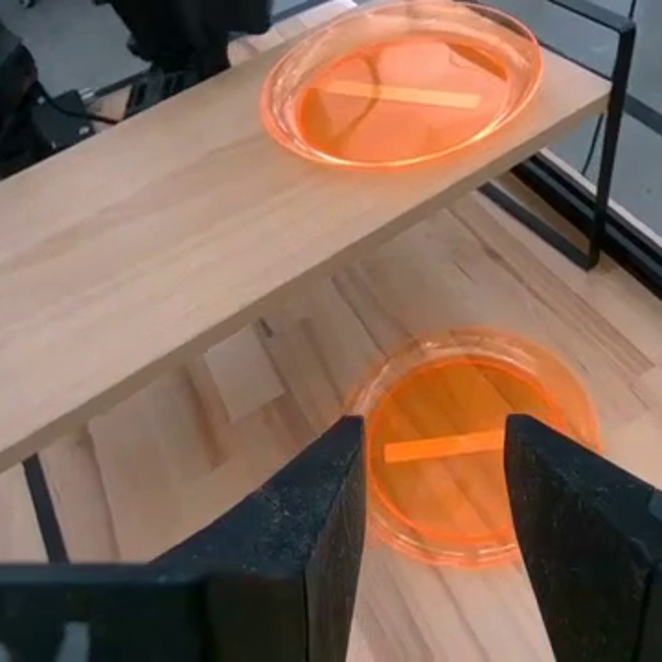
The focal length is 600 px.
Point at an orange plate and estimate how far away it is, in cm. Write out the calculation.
Pixel: (409, 79)
Edges: (262, 103), (541, 63)
Apparent size = √((541 - 262)² + (103 - 63)²) = 282 px
True size ≈ 15.9 cm
Depth = focal length × true size / apparent size = 600 × 15.9 / 282 = 33.8 cm
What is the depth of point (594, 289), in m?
0.422
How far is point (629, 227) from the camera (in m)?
0.425
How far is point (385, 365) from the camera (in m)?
0.412
